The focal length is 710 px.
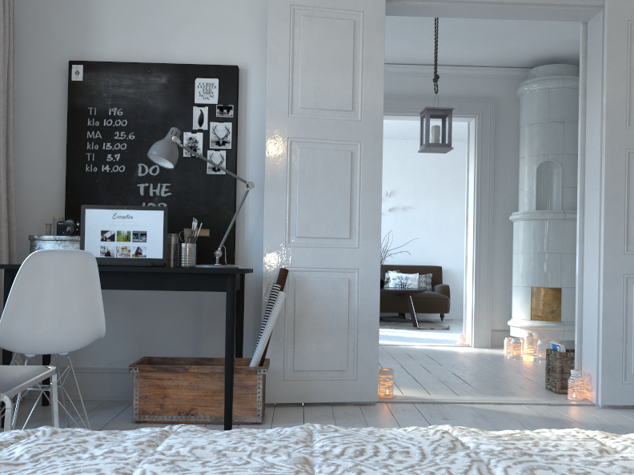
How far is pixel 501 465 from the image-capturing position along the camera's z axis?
578 millimetres

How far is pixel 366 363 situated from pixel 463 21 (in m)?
3.26

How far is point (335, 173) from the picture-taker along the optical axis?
3980 mm

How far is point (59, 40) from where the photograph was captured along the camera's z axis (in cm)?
409

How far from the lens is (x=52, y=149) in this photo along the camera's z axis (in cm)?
406

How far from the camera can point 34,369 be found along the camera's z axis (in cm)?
207

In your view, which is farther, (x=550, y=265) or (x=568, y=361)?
(x=550, y=265)

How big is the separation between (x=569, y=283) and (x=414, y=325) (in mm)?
3108

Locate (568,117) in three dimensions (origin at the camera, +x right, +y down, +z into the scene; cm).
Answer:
(235, -112, 664)

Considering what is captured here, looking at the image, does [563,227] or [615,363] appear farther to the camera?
[563,227]

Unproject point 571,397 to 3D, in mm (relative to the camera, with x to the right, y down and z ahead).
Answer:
(1518, 951, 4184)

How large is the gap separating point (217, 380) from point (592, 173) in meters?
2.52

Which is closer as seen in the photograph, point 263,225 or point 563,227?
point 263,225

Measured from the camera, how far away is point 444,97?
7.21m

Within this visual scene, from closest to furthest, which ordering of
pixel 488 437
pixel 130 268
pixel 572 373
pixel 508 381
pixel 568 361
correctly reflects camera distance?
pixel 488 437, pixel 130 268, pixel 572 373, pixel 568 361, pixel 508 381

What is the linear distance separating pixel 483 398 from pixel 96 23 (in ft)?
10.3

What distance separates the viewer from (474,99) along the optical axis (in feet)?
23.5

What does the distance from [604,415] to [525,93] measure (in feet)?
12.7

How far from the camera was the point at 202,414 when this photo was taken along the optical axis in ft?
11.2

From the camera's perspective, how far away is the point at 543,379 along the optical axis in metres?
5.06

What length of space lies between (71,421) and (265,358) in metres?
1.00

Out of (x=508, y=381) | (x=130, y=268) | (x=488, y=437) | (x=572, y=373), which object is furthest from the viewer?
(x=508, y=381)

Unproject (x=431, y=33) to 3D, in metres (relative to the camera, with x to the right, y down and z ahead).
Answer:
(0.99, -1.76, 6.19)
